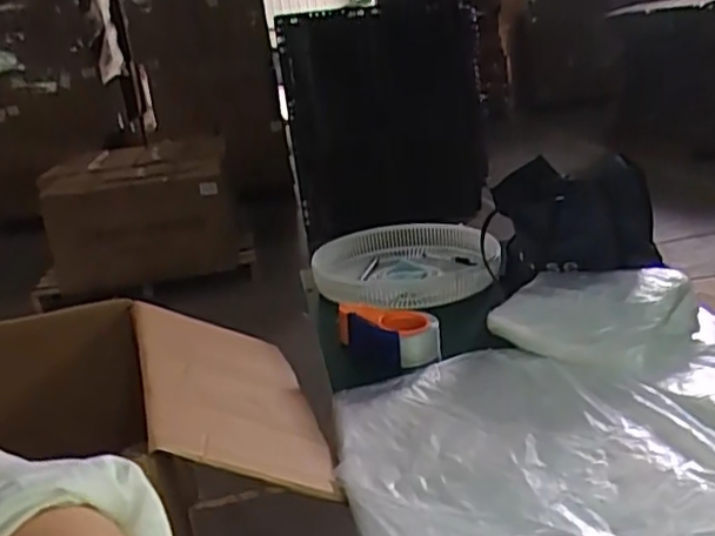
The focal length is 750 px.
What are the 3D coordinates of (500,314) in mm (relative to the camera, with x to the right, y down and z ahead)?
(210, 68, 1087)

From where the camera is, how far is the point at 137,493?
0.31 meters

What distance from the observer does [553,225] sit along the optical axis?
49.62 inches

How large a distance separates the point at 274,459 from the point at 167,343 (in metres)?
0.29

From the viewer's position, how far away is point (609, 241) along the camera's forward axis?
48.61 inches

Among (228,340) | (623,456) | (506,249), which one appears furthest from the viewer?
(506,249)

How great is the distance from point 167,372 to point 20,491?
2.356ft

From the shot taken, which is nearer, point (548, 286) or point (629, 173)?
point (548, 286)

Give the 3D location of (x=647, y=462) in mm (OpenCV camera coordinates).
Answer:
(294, 197, 740)

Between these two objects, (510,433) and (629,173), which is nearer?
(510,433)

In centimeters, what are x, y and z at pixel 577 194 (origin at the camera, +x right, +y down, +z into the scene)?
(36.1, -12.0, 120.2)

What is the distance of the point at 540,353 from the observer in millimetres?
1050

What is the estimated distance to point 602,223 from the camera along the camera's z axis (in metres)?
1.23

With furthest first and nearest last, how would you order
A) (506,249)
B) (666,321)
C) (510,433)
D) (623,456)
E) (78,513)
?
(506,249) → (666,321) → (510,433) → (623,456) → (78,513)

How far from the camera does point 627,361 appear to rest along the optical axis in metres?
0.98

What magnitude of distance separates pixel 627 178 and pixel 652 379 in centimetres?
41.5

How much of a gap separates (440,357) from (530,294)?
0.16 m

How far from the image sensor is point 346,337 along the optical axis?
115.6 centimetres

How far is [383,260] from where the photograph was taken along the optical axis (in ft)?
4.93

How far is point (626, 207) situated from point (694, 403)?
1.466 feet

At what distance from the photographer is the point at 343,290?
132.1 cm

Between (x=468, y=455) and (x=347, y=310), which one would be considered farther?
(x=347, y=310)

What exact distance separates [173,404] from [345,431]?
207 millimetres
